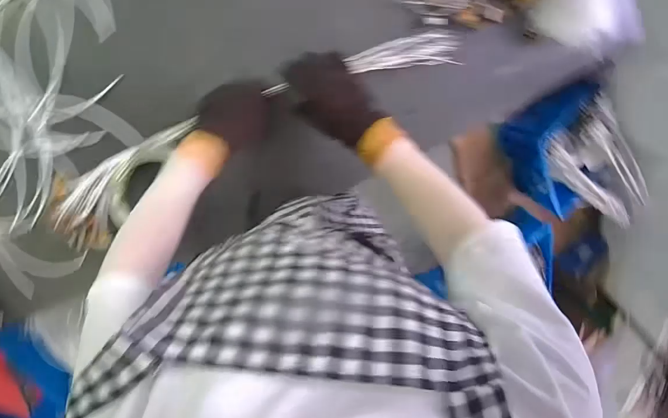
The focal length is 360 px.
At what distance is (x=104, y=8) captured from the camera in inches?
16.11

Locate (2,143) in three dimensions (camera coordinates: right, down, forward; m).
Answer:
(-0.567, -0.103, 0.419)

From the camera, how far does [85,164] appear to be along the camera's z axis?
641 mm

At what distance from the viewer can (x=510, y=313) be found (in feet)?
0.874

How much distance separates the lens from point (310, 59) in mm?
513

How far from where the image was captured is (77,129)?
47.2 centimetres

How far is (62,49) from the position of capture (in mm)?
406

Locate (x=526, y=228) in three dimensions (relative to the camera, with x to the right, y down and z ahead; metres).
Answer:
(0.876, 0.105, 1.453)

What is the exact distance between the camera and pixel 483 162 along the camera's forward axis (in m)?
1.560

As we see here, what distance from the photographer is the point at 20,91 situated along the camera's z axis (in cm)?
39.9

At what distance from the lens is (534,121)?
1235 mm

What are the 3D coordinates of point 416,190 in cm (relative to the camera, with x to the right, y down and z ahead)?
(9.8, -2.1, 42.0)
